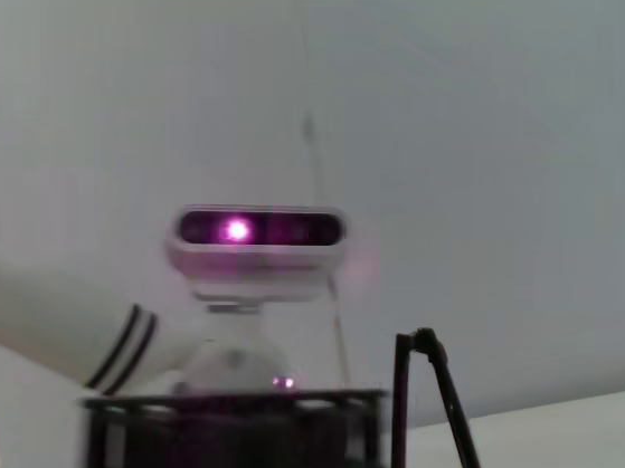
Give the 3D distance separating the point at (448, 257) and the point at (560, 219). 12.7 cm
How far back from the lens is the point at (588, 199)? Around 72.6 cm.
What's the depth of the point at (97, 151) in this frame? The point at (97, 151) sits about 65.5 cm away.
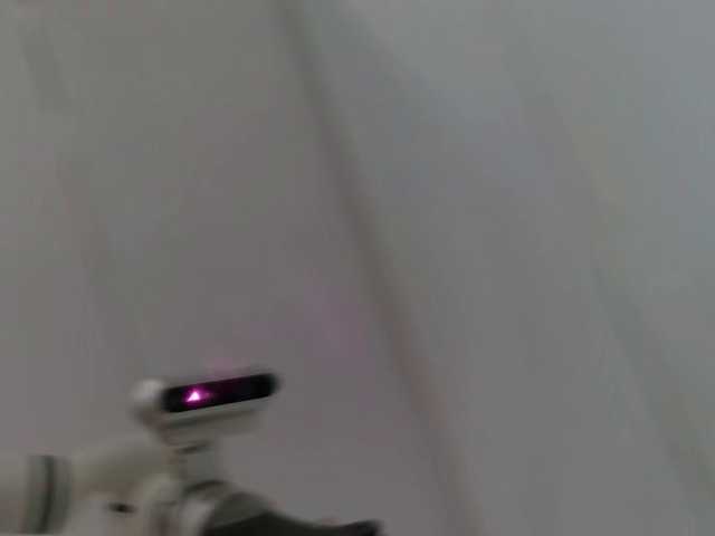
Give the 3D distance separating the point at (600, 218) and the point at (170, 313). 51.2 cm
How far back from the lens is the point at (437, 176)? Around 75.4 cm.
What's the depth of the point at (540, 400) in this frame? The point at (540, 400) sits about 68.6 cm away.
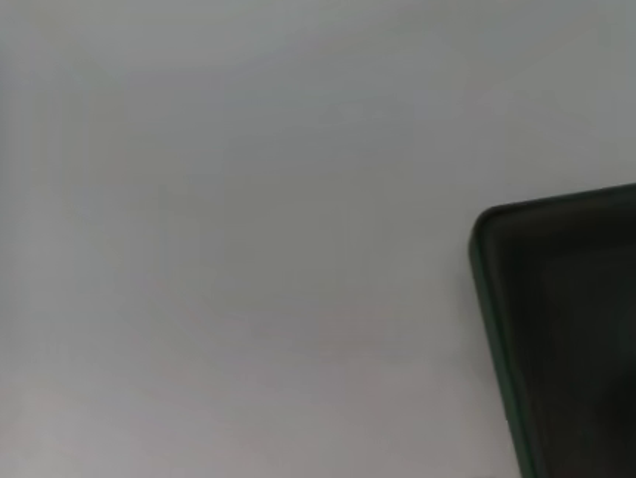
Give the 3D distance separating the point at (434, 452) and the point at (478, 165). 7.7 cm
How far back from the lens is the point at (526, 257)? Around 22.2 cm.
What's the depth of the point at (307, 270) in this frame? The point at (307, 270) sits about 23.0 cm away.
